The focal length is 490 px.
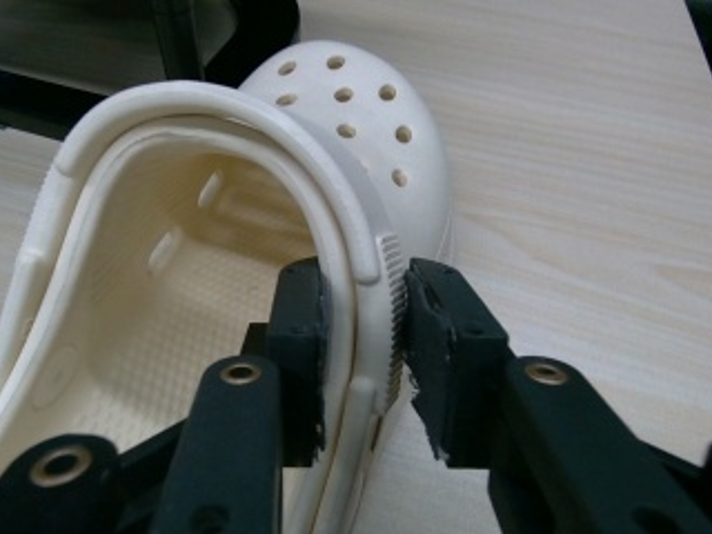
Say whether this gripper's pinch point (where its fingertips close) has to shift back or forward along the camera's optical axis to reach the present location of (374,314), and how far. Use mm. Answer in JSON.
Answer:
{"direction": "back", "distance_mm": 22}

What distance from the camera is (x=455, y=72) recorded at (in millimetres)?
312

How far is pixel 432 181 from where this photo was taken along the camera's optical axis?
163mm

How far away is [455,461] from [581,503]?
3.1 centimetres

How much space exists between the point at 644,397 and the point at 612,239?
0.261 feet

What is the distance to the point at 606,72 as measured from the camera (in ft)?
1.072

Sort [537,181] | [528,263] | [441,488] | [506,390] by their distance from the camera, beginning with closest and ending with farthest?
[506,390]
[441,488]
[528,263]
[537,181]

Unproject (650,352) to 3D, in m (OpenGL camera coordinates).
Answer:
(0.116, -0.034, -0.199)

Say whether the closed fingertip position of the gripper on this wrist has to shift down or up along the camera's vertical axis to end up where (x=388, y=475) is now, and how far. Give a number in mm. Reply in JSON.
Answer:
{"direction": "down", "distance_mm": 62}

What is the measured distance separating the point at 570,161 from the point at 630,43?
0.506 ft

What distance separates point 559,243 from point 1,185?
0.871 feet

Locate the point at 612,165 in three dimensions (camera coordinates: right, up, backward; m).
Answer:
(0.137, 0.054, -0.268)

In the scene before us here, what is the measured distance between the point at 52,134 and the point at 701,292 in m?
0.318

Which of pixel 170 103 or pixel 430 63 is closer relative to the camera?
pixel 170 103

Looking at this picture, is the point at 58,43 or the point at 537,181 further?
the point at 58,43

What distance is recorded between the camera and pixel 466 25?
0.351 m

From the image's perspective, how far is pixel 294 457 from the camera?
0.077m

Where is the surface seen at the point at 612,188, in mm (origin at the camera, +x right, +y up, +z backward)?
(132, 41, -257)

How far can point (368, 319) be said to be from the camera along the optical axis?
0.296 ft

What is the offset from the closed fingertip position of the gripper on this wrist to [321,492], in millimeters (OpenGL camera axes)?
(-8, -36, 22)

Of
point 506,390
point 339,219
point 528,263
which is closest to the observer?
point 506,390

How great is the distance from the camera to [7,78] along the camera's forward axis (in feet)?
0.815

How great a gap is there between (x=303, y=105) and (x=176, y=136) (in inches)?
3.21

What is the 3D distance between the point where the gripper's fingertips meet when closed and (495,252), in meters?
0.127

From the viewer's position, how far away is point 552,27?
1.179 ft

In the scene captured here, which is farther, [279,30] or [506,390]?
[279,30]

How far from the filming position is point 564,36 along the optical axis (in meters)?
0.351
